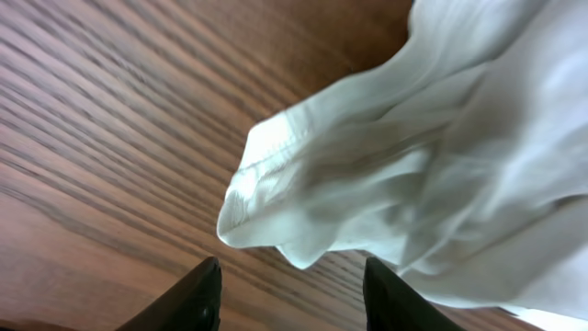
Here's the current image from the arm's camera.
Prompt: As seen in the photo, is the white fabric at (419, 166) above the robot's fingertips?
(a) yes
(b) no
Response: a

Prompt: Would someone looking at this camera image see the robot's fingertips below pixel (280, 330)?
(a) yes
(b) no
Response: b

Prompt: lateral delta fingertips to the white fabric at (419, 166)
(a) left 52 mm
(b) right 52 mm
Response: b

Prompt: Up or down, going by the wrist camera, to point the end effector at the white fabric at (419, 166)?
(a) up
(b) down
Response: a

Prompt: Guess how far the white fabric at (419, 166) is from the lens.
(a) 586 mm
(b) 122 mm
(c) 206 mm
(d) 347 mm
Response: b

